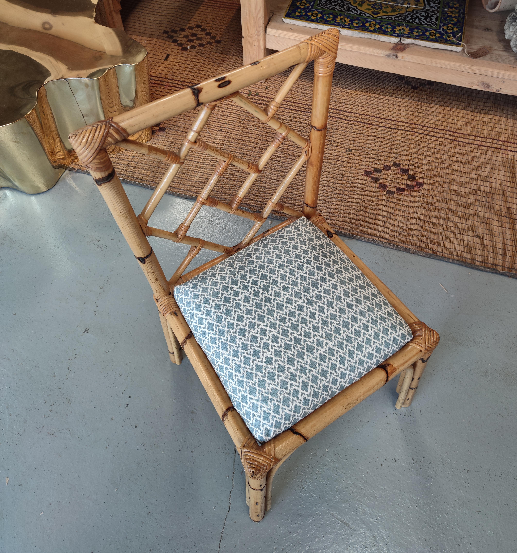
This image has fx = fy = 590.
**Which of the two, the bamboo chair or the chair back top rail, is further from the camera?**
The bamboo chair.

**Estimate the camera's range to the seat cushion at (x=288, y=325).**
107.0 cm.

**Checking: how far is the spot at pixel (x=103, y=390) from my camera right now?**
141.7 cm.

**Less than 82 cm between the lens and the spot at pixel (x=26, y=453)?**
No.

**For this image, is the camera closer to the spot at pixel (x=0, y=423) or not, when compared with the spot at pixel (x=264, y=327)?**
No.

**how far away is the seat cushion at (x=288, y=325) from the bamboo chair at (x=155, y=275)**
26.6 cm.

